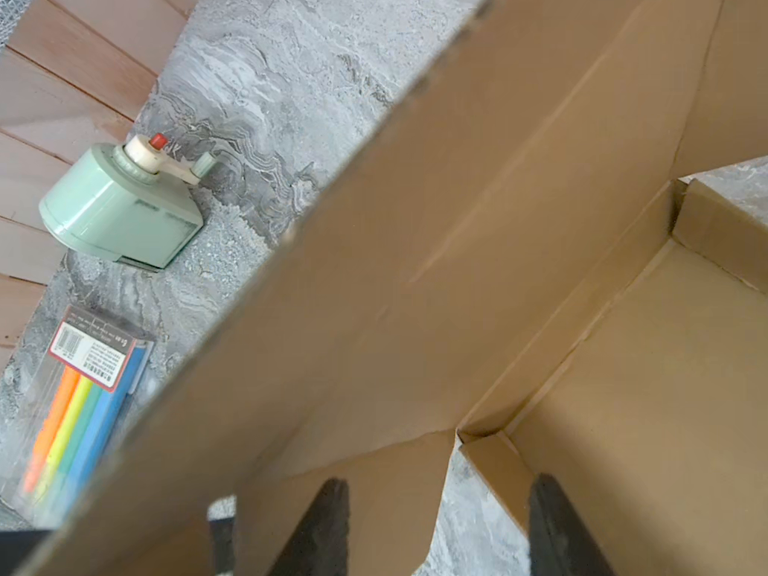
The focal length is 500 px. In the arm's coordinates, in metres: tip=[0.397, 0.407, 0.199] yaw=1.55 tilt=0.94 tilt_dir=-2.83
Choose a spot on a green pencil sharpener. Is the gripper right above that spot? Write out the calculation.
Green pencil sharpener: pixel (112, 207)
Going straight down, the gripper lands at: (575, 466)
Offset right in the picture ≈ -0.282 m
Offset up in the picture ≈ 0.151 m
Picture right, in the arm's axes = (cos(yaw), sin(yaw)) = (cos(1.55), sin(1.55)) = (0.021, 1.000)
Picture up, in the arm's axes = (-sin(yaw), cos(yaw)) = (-1.000, 0.021)
Move = offset right × picture right + offset up × picture up = -0.282 × (0.021, 1.000) + 0.151 × (-1.000, 0.021) = (-0.157, -0.279) m
New position = tip + move = (0.397, 0.407) + (-0.157, -0.279) = (0.240, 0.128) m
Length of the move = √((-0.157)² + (-0.279)²) = 0.320 m
Lined up (within 0.02 m)? 0.320 ≥ 0.02, so no
